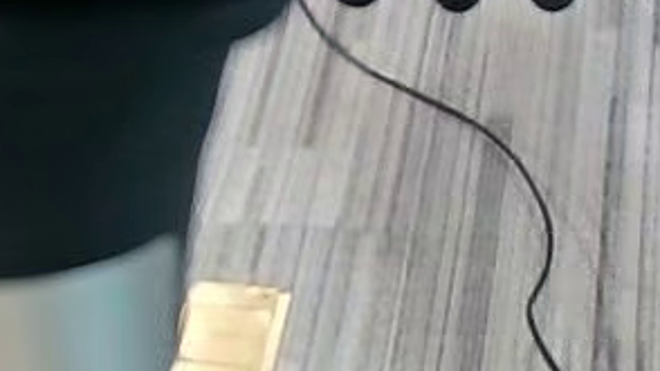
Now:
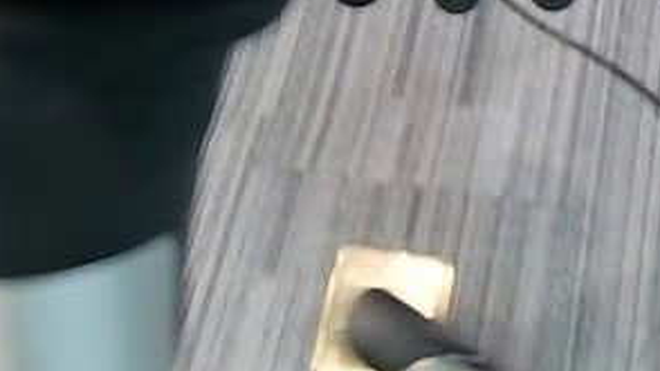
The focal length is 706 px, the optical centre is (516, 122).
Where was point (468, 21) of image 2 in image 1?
[315, 73]
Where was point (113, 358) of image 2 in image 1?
on the gripper
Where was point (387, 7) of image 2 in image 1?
[245, 72]
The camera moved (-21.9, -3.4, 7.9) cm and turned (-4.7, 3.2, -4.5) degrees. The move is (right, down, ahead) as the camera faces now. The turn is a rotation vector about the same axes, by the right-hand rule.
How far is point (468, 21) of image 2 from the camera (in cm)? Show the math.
Match in image 1: (315, 73)
Lens distortion: small
With the camera's turn undone = (315, 73) rotated by (4.7, -3.2, 4.5) degrees = (276, -5)
Disparity in x = 276 - 468 = -192 px
Pixels from centre = 276 - 516 = -240 px
Depth = (focal length × move right - pixels from centre × move ahead) / disparity = (706 × (-21.9) - (-240) × 7.9) / (-192) = (-15461.4 - (-1896)) / (-192) = -13565.4 / (-192) = 70.7 cm
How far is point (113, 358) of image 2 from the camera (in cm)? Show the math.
Match in image 1: it moves with the camera, so can't triangulate
Depth by eye ≈ 6.8 cm
